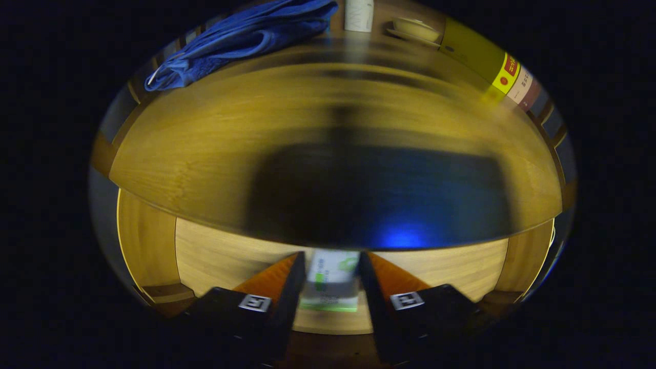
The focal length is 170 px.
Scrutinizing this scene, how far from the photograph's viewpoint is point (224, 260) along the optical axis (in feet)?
0.473

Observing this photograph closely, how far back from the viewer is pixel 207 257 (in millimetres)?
145

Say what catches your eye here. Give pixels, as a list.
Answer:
- white-and-green box (330, 281)

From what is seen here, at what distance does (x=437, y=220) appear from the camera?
0.354 ft

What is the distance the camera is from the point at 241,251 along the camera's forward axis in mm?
146

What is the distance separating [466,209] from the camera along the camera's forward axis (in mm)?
108

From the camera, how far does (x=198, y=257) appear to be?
0.144 meters

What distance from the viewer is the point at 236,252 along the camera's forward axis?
146 mm
